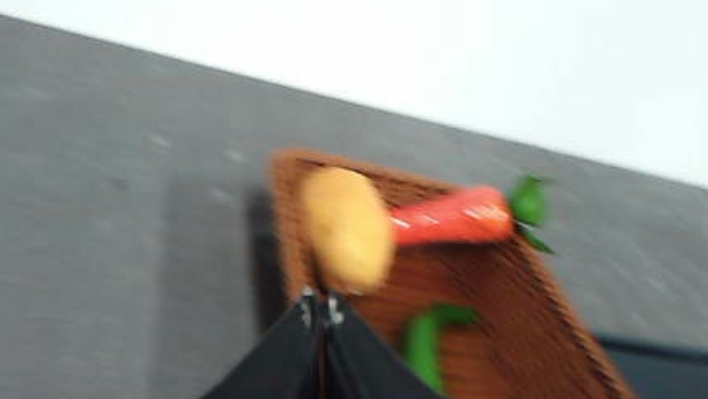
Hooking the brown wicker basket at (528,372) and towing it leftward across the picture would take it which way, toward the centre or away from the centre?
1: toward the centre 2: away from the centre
1
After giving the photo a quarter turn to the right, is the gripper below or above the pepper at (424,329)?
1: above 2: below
1
